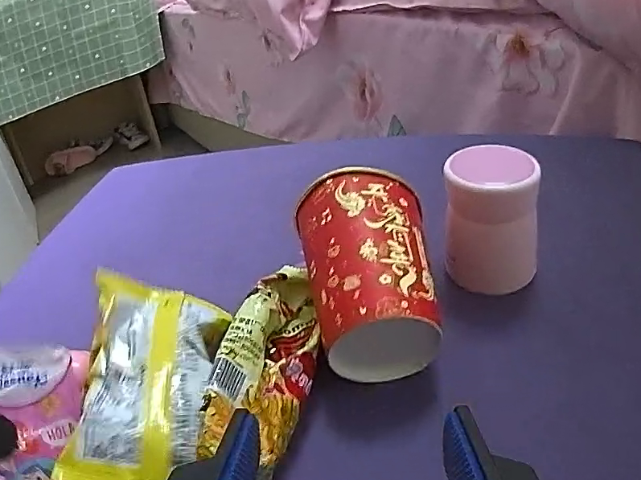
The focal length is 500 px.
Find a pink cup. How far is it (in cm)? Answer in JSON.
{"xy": [491, 224], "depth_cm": 23.5}
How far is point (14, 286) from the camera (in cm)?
35.3
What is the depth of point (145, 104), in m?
1.727
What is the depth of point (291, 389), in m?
0.207
